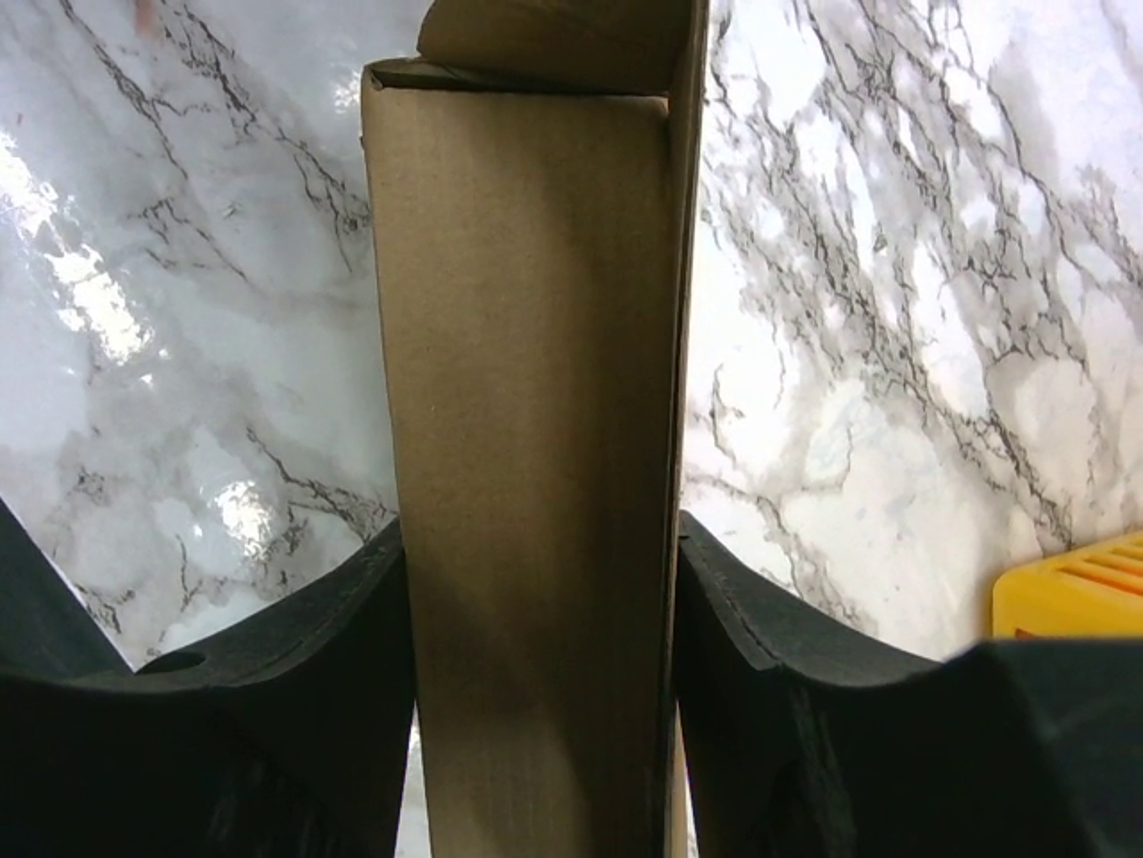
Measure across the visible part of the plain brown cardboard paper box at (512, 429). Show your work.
Real span: about 4.6 cm
Edge pixels: (395, 429), (679, 429)
Span in the image = 679 - 395 = 284 px
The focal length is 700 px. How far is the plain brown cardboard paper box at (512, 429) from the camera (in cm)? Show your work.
Depth = focal length * real span / span in the image = 700 * 4.6 / 284 = 11.3 cm
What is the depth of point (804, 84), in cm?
23.0
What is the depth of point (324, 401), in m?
0.199
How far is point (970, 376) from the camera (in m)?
0.272
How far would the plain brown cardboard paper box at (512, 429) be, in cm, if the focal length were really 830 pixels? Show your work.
Depth = focal length * real span / span in the image = 830 * 4.6 / 284 = 13.4 cm
